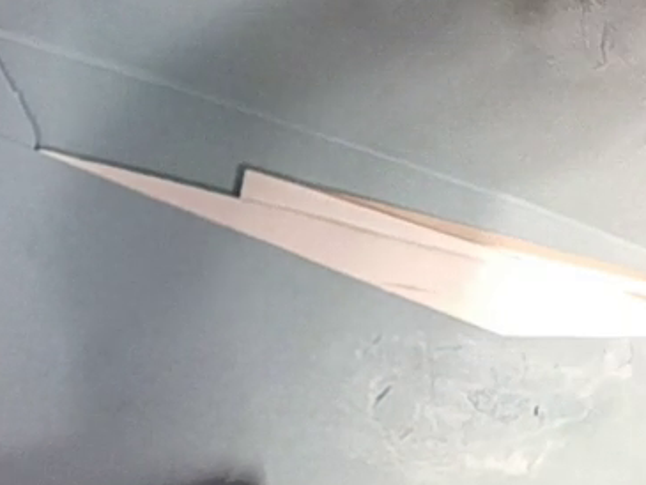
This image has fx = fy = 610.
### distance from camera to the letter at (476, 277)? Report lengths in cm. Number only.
11.9

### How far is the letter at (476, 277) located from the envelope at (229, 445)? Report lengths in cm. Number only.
5.8

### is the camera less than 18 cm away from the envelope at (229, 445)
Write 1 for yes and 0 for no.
1

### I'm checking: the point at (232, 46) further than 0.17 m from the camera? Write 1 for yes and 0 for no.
0

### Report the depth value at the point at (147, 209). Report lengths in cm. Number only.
9.1

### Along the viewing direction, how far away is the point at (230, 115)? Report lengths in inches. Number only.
3.8

